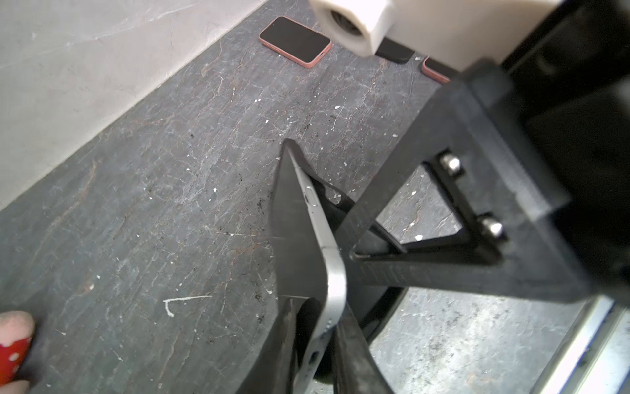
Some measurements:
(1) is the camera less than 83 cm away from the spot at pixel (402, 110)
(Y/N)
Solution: Y
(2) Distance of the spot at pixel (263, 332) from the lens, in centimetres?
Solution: ~26.2 cm
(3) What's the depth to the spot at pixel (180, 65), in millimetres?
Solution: ~489 mm
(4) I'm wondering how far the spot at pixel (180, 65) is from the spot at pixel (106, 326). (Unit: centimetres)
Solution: ~47.1 cm
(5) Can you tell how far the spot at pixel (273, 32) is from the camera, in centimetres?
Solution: ~45.4 cm
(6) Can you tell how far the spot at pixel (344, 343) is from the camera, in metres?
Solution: ~0.068 m
